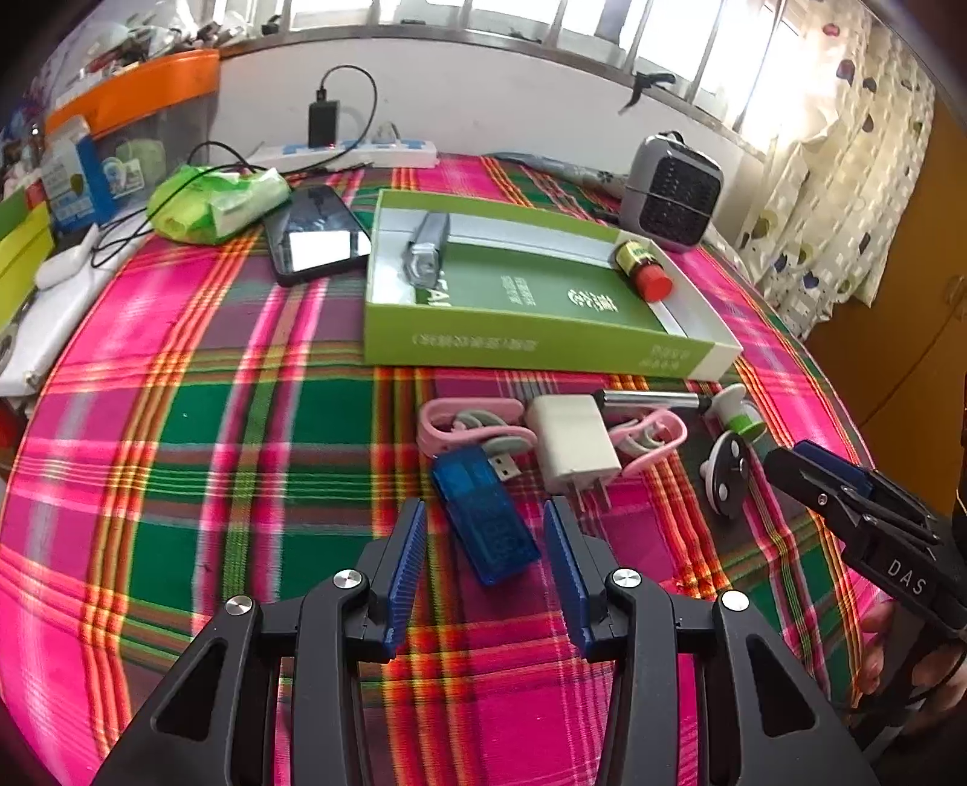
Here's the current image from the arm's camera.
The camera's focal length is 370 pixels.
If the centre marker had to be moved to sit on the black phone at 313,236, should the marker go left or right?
left

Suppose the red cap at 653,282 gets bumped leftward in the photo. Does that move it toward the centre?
yes

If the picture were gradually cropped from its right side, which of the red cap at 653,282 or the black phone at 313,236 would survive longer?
the black phone

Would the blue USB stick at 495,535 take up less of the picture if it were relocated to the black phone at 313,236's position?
yes

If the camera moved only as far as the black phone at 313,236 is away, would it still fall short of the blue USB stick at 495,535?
no

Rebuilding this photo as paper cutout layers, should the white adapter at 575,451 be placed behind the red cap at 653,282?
no

